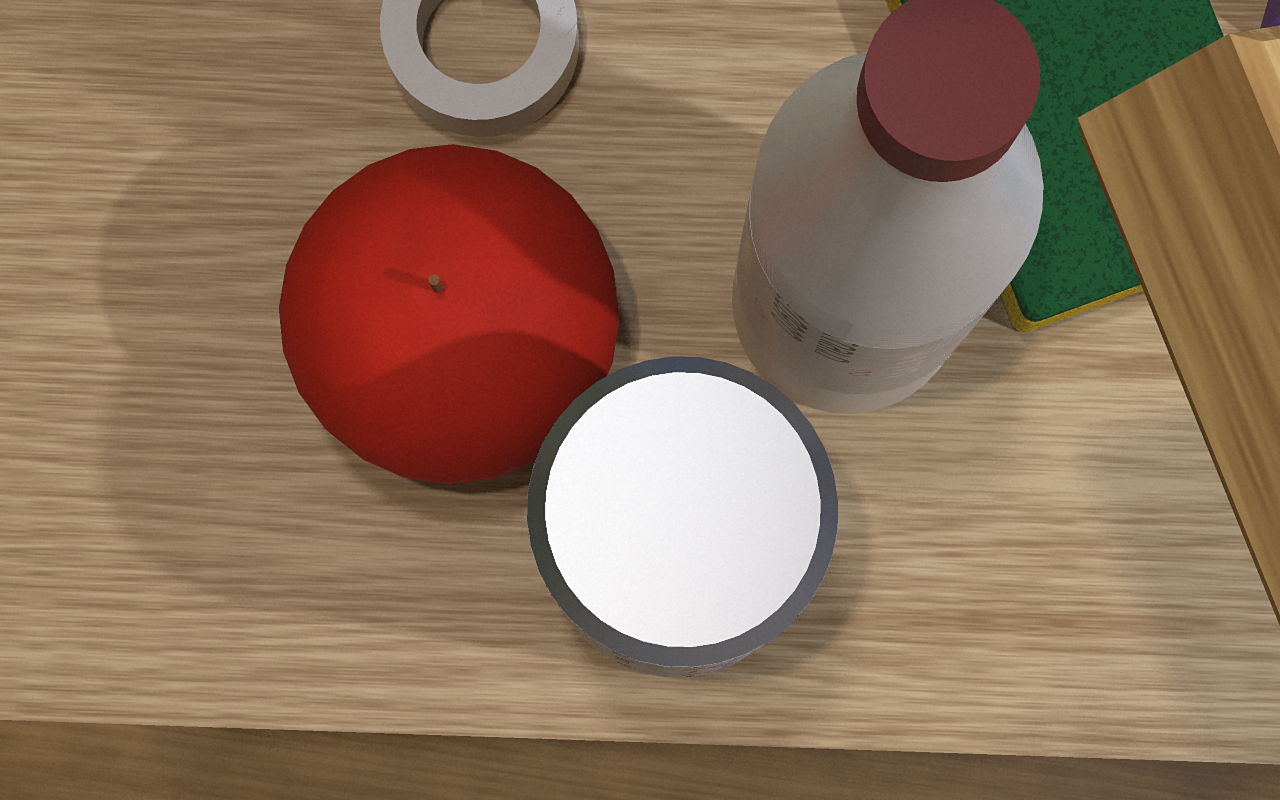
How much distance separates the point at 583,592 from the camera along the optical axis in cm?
53.3

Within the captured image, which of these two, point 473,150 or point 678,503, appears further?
point 473,150

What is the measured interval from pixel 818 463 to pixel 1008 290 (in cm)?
13.3

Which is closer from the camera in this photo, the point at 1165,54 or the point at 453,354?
the point at 453,354

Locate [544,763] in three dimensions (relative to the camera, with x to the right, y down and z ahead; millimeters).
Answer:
(-52, 199, 1396)

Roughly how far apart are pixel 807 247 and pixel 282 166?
0.673 ft

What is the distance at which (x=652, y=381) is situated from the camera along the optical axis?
0.539m

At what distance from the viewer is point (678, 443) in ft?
1.761

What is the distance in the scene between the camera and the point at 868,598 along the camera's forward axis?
654mm

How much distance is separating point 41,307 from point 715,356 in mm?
176

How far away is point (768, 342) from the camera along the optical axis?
60.9 cm

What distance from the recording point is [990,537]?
65.6 cm

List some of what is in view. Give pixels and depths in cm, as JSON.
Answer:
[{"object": "bottle", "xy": [890, 207], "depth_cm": 47.7}]

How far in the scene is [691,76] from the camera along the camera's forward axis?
2.205 ft

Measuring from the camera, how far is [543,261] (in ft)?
1.951

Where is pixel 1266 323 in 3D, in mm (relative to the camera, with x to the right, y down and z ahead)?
(64, -8, 259)

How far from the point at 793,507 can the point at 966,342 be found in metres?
0.143

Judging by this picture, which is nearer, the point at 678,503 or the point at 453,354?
the point at 678,503
